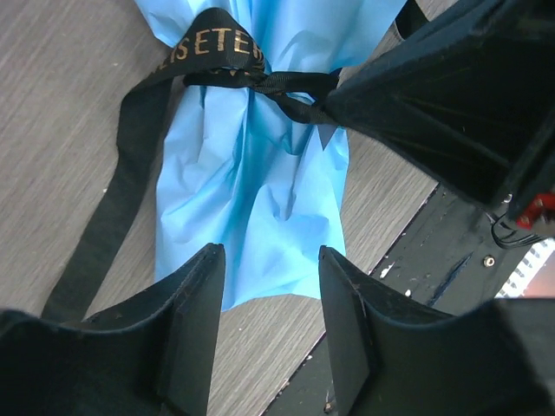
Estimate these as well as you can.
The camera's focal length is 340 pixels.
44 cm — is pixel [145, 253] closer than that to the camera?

Yes.

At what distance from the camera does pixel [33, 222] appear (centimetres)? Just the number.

21.7

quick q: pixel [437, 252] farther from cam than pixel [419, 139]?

Yes.

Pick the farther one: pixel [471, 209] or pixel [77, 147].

pixel [471, 209]

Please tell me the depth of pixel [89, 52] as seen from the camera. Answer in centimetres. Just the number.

20.9

